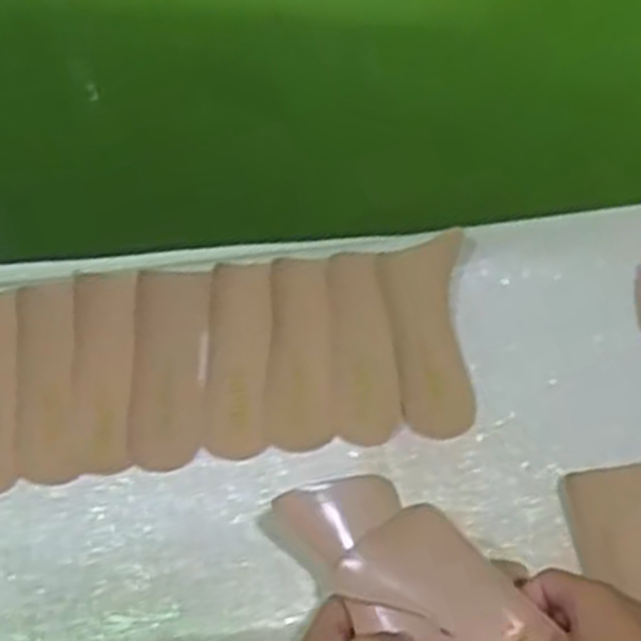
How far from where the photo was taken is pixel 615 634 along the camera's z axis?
0.469 metres

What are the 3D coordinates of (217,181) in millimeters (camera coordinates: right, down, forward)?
(-120, -162, 1240)

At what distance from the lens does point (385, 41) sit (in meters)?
1.104

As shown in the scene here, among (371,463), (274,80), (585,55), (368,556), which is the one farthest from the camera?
(274,80)

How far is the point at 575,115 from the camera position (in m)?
1.083

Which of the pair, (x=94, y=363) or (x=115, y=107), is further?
(x=115, y=107)

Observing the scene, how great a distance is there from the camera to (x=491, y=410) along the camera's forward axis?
2.149 ft

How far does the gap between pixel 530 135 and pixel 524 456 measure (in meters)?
0.559

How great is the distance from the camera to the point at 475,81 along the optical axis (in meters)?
1.103

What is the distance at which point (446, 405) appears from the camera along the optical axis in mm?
658

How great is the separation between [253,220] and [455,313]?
592mm

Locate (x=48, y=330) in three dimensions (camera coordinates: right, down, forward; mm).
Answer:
(-173, 6, 666)

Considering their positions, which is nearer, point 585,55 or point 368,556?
point 368,556

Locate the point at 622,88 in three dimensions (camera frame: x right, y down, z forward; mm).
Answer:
(298, -227, 1058)

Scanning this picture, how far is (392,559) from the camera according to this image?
516mm

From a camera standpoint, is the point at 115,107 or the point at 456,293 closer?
the point at 456,293

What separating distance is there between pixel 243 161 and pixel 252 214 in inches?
2.52

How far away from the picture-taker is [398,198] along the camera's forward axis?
1189 mm

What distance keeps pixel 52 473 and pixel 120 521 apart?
5.4 cm

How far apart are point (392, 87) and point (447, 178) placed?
0.373 ft

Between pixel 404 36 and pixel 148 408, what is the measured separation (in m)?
0.597

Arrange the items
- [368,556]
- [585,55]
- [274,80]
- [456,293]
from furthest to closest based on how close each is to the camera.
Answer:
[274,80] → [585,55] → [456,293] → [368,556]

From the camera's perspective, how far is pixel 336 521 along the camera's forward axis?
0.516 meters
